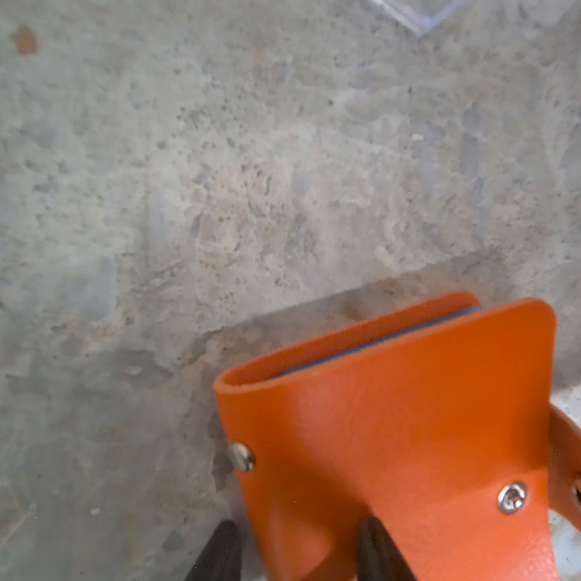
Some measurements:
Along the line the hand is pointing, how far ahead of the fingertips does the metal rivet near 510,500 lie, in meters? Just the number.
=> 0.010
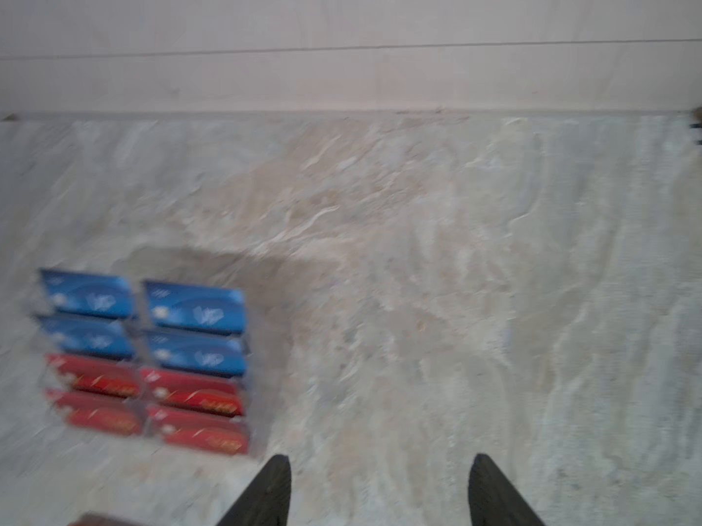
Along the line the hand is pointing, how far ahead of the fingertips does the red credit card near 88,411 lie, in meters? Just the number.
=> 0.160
